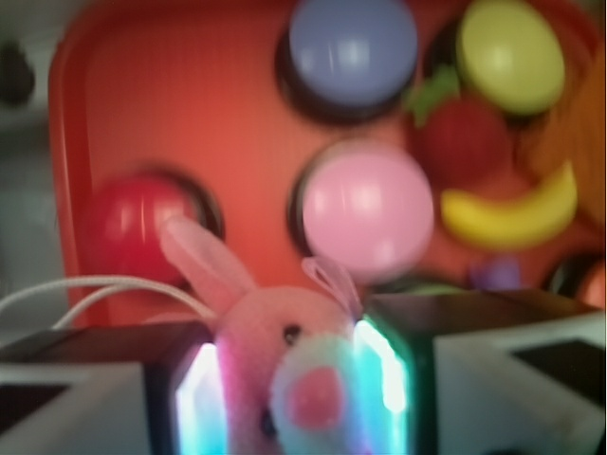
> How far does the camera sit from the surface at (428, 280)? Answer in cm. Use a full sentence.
The camera sees the surface at (428, 280) at a depth of 18.8 cm.
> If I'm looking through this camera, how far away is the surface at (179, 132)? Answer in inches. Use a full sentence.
The surface at (179, 132) sits 7.7 in from the camera.
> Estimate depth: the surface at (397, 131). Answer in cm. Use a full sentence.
The distance from the camera to the surface at (397, 131) is 19.6 cm.
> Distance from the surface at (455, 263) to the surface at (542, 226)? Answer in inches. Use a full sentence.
Between the surface at (542, 226) and the surface at (455, 263), the distance is 2.2 in.
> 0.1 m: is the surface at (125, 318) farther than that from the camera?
Yes
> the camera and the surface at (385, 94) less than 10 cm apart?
No
